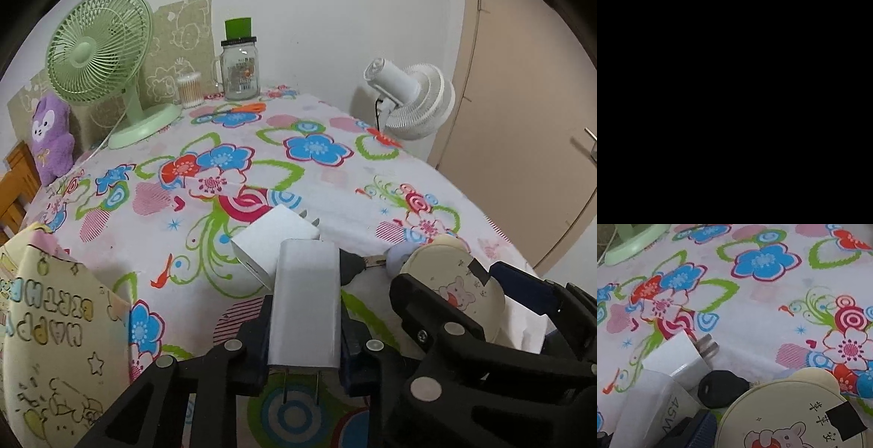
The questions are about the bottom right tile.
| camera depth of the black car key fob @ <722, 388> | 6.9 inches |
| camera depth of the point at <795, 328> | 7.7 inches |
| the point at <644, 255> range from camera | 16.8 inches |
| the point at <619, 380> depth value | 8.8 inches |
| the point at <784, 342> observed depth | 7.4 inches |
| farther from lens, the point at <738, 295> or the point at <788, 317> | the point at <738, 295> |
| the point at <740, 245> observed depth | 12.7 inches |
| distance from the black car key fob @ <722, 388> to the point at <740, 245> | 8.7 inches |
